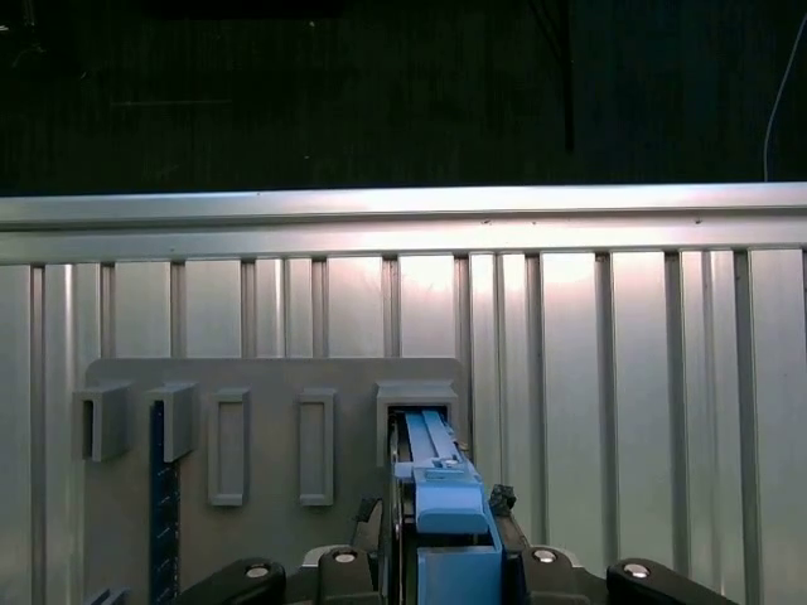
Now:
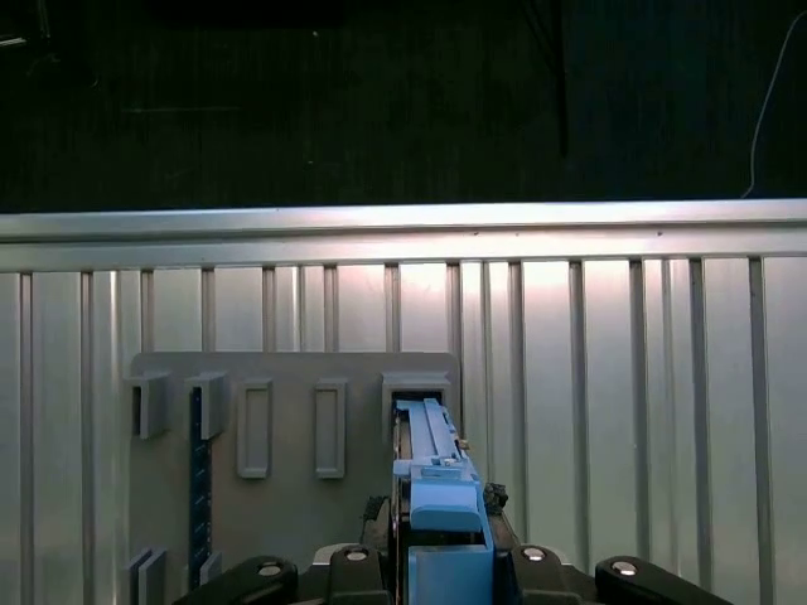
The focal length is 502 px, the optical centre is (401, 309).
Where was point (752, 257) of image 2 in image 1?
[804, 249]
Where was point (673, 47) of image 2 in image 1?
[684, 37]
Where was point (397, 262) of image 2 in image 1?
[397, 254]
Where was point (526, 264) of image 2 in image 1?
[545, 256]
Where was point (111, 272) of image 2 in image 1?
[66, 266]
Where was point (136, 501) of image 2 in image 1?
[93, 532]
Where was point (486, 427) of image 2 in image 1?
[499, 445]
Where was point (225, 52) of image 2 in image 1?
[217, 43]
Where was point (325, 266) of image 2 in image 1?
[314, 259]
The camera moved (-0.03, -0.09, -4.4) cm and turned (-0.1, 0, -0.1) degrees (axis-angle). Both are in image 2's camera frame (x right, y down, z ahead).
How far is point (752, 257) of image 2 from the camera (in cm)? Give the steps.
Match in image 1: (804, 249)
Lens distortion: small
Corrected for the turn = (804, 249) rotated by (0.1, 0, 0.1) degrees = (804, 249)
Disparity in x = 804 - 752 = 52 px
Pixels from centre = 804 - 401 = 403 px
Depth = (focal length · move right - pixels from centre · move ahead) / disparity = (502 · (-0.03) - 403 · (-4.4)) / 52 = (-15.06 - (-1773.2)) / 52 = 1758.14 / 52 = 33.8 cm
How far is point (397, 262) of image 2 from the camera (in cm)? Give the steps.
Match in image 1: (397, 254)
Lens distortion: small
Corrected for the turn = (397, 254) rotated by (0.1, 0, 0.1) degrees = (397, 253)
Disparity in y = 253 - 262 = -9 px, too small to triangulate
Estimated depth ≈ 32.4 cm
